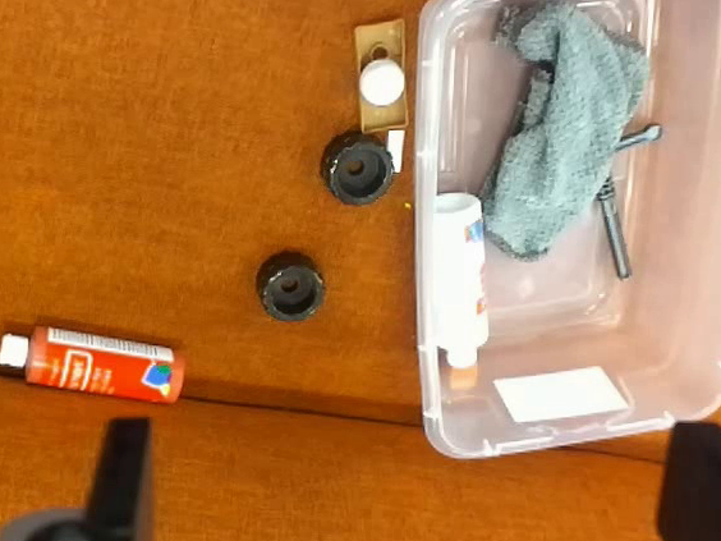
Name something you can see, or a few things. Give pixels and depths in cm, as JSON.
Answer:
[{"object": "grey cloth", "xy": [565, 131], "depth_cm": 80.4}, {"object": "white bottle", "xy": [458, 271], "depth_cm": 82.2}, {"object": "dark metal rod", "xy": [615, 227], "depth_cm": 88.6}]

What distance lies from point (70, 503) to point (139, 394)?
0.164 meters

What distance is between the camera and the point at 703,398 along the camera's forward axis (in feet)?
2.665

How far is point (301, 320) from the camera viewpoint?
0.876m

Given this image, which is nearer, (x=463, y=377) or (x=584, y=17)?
(x=584, y=17)

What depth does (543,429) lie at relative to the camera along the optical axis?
78.8 centimetres

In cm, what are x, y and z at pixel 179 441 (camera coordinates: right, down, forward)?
(-16.7, 15.8, 84.7)

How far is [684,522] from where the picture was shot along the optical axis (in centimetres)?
15.9

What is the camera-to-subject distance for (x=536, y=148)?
2.705 ft

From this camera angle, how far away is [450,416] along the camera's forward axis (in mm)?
798

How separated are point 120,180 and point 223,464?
0.886 feet

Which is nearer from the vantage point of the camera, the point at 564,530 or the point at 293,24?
the point at 293,24

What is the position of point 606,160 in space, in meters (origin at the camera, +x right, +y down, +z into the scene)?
(0.203, -0.091, 0.831)

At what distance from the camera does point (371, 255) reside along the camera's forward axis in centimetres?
88.6

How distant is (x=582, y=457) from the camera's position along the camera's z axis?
3.174ft

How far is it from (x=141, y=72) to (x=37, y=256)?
0.622ft

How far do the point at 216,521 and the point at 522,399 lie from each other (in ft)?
0.920
